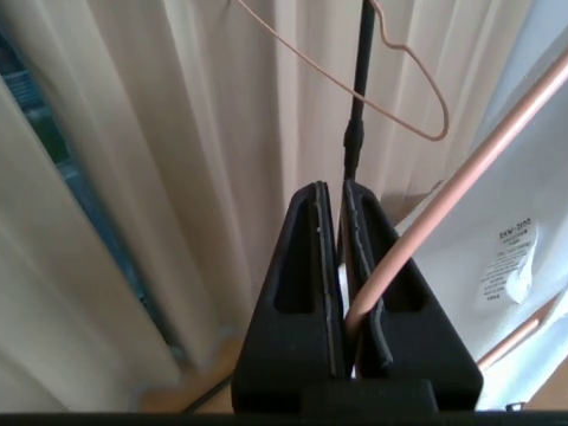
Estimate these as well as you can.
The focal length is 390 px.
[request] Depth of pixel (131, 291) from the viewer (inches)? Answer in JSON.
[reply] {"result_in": 36.3}
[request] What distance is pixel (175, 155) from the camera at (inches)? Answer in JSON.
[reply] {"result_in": 32.1}
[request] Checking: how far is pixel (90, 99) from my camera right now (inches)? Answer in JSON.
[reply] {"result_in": 23.6}
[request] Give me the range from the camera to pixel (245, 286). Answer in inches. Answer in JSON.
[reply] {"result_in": 48.8}
